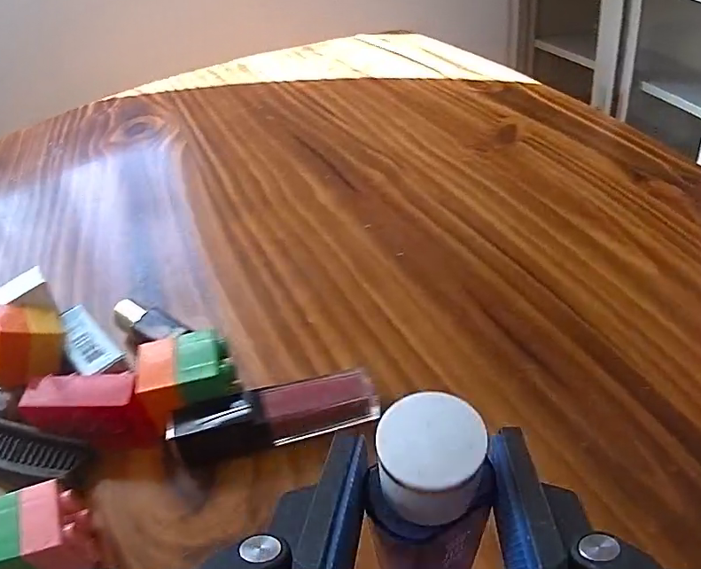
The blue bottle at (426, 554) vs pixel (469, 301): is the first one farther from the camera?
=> no
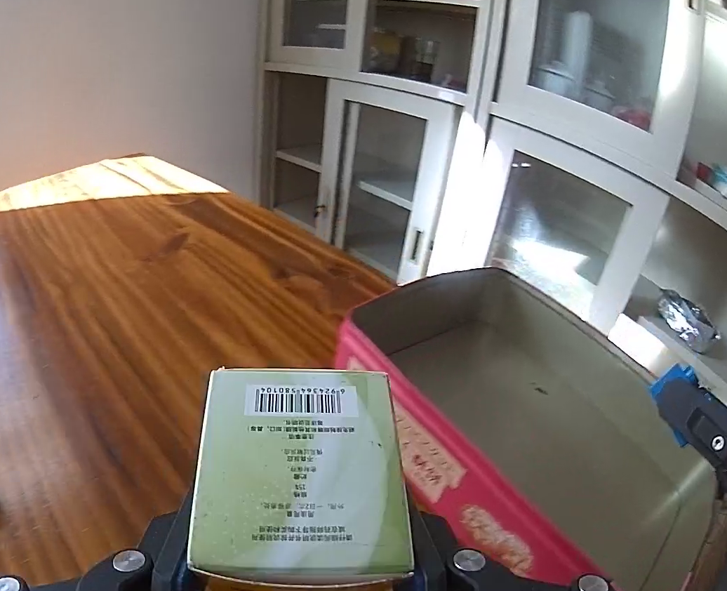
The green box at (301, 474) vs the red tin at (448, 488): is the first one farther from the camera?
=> no
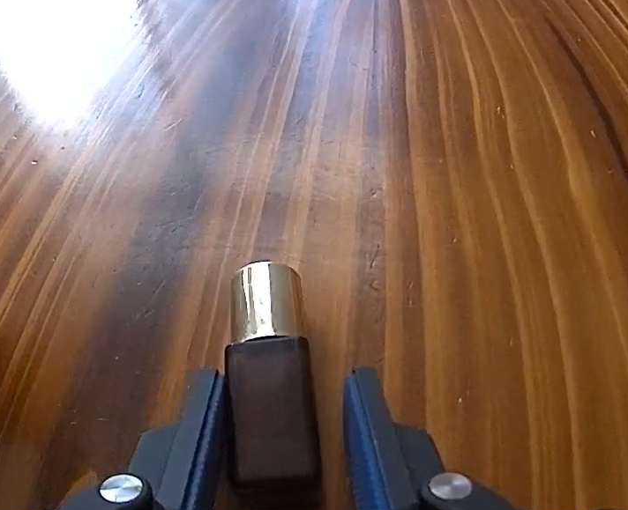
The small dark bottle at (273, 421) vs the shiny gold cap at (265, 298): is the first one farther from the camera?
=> no
